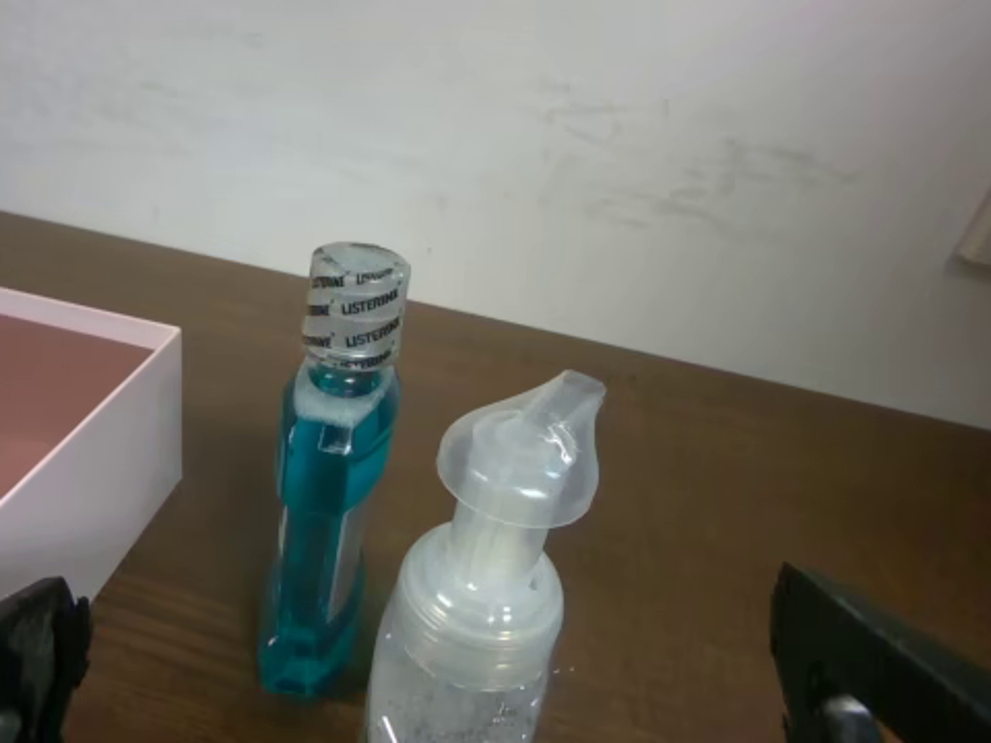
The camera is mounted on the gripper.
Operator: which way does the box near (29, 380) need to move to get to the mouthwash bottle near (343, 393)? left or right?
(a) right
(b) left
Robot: a
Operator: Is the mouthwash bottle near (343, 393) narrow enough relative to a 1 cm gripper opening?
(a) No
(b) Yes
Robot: a
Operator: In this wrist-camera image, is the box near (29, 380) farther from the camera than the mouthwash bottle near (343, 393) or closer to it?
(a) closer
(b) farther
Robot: b
